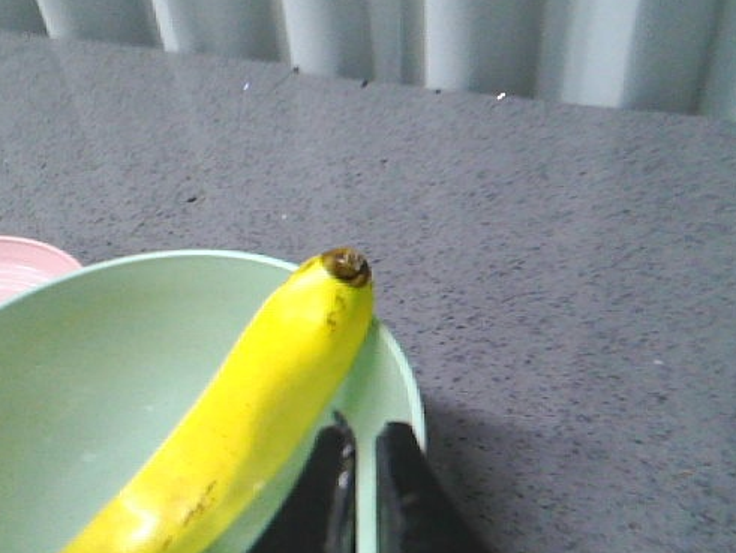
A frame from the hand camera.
Prompt: Determine whether point column 370, row 225 is positioned at a distance of less than 1.1 metres from the camera.
A) Yes
B) No
Response: A

Prompt: Point column 68, row 147 vs point column 465, row 436: is the first one farther from the camera?
A) No
B) Yes
Response: B

Prompt: Which one is closer to the lens, point column 27, row 495 or point column 490, row 15, in this image?
A) point column 490, row 15
B) point column 27, row 495
Response: B

Prompt: Estimate the true distance between point column 490, row 15 and point column 68, row 147.
A) 0.20 metres
B) 0.34 metres
Response: B

Prompt: What's the distance from my viewpoint to point column 125, row 399?
A) 0.31 metres
B) 0.16 metres
Response: A

Prompt: Tell me how far into the scene point column 261, row 0 sits, measured from the camera.
A) 0.41 metres
B) 0.63 metres
Response: B

Prompt: Estimate the true distance between point column 125, row 399 and point column 370, row 225.
A) 0.20 metres
B) 0.10 metres
Response: A

Prompt: Can you estimate how far point column 27, row 495 is from point column 261, row 0?
A) 0.47 metres
B) 0.72 metres
Response: A

